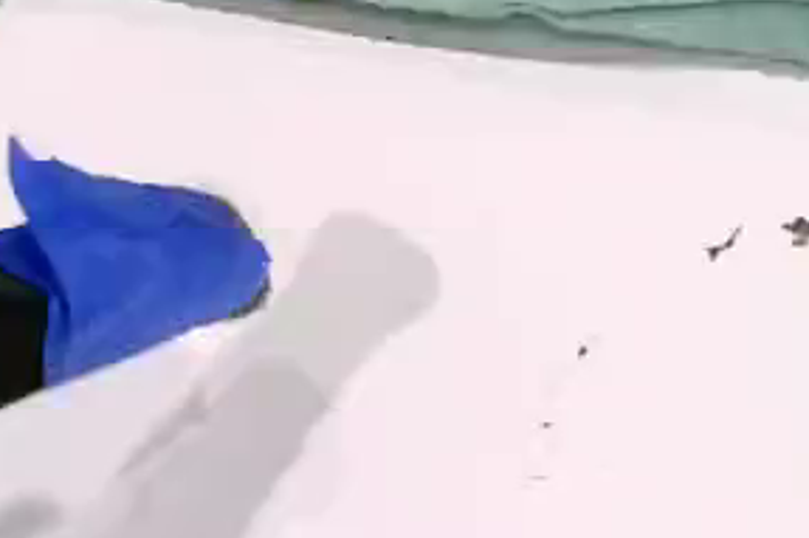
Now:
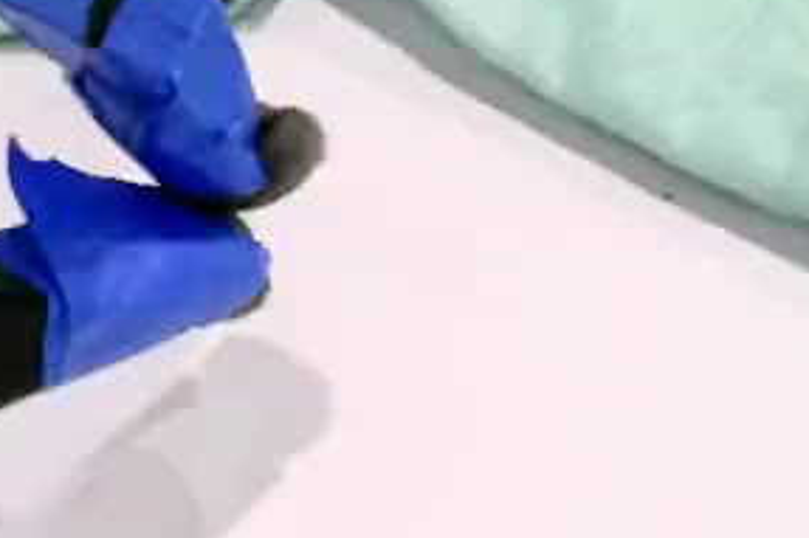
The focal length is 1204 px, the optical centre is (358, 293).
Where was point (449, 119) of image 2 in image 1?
[184, 25]
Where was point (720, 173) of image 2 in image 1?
[418, 0]
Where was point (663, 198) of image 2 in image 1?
[381, 35]
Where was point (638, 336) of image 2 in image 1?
[389, 144]
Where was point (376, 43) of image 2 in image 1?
out of view
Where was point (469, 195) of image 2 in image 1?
[218, 79]
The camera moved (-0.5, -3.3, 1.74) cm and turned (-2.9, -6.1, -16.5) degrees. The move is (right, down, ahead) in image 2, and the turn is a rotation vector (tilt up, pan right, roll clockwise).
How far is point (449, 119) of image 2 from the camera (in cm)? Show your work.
In image 1: (184, 25)
Lens distortion: too large to triangulate
Estimated depth ≈ 18.1 cm
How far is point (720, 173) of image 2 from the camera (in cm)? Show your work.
In image 1: (418, 0)
Lens distortion: too large to triangulate
Estimated depth ≈ 16.1 cm
